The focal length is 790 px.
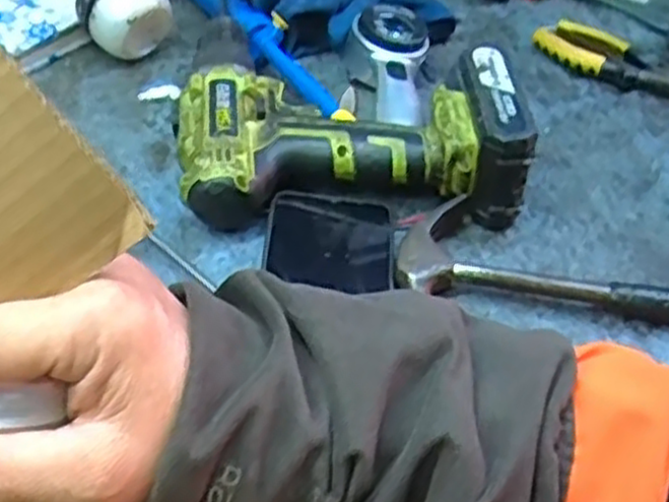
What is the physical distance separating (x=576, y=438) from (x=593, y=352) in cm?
5.2

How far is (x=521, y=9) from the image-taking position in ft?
2.368

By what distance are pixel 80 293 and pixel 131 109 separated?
13.65 inches

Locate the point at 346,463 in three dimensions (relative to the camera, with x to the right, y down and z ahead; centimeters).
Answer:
(0.4, 7.8, 28.9)

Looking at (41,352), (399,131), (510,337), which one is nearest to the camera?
(41,352)

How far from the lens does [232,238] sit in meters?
0.496

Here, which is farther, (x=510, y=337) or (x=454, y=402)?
(x=510, y=337)

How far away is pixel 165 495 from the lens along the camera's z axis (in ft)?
0.881

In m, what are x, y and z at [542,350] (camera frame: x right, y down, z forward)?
(0.088, 0.042, 0.337)

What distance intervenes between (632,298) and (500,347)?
15.7cm

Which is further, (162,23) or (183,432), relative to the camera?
(162,23)

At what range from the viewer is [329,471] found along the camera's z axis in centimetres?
29.2

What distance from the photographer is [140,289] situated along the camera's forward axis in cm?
27.6

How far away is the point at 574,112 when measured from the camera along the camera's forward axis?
0.618 metres

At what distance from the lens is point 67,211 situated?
256 millimetres

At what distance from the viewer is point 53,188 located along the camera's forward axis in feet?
0.825

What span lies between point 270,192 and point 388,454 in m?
0.227

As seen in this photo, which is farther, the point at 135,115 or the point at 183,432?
the point at 135,115

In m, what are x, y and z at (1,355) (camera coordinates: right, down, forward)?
(-0.107, 0.033, 0.252)

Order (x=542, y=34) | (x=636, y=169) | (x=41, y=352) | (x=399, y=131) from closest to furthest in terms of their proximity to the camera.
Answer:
(x=41, y=352), (x=399, y=131), (x=636, y=169), (x=542, y=34)

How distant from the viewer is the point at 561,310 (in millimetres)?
467

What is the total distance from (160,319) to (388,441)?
0.098 metres

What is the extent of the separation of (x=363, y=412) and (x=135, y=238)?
107mm
